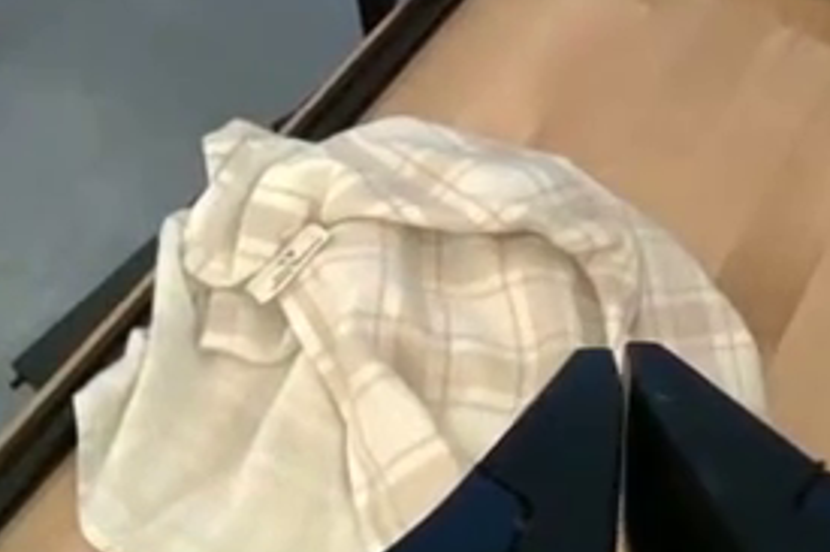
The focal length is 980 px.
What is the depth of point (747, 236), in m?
0.580
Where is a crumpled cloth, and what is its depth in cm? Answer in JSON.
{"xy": [366, 339], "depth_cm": 47.1}
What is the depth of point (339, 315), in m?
0.478
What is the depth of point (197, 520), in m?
0.460
